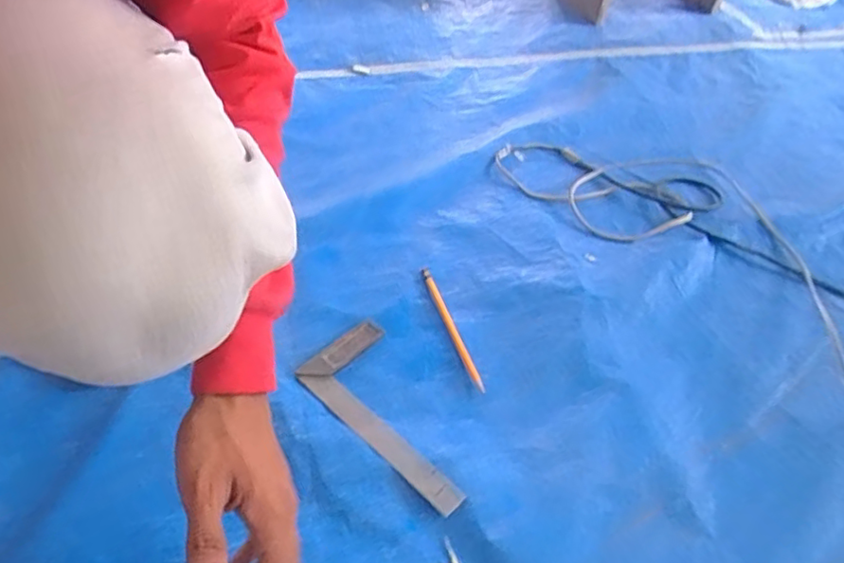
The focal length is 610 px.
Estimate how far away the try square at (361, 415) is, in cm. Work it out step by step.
Edge pixels: (316, 353), (464, 500)
Actual size parallel to the image plane ≈ 19.8 cm
Apparent size = sqrt((464 - 316)^2 + (500 - 353)^2) = 209 px
Depth = focal length * actual size / apparent size = 610 * 19.8 / 209 = 57.8 cm
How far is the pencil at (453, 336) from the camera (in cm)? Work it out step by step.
Edge pixels: (423, 269), (482, 393)
Actual size parallel to the image plane ≈ 14.6 cm
Apparent size = sqrt((482 - 423)^2 + (393 - 269)^2) = 137 px
Depth = focal length * actual size / apparent size = 610 * 14.6 / 137 = 65.0 cm
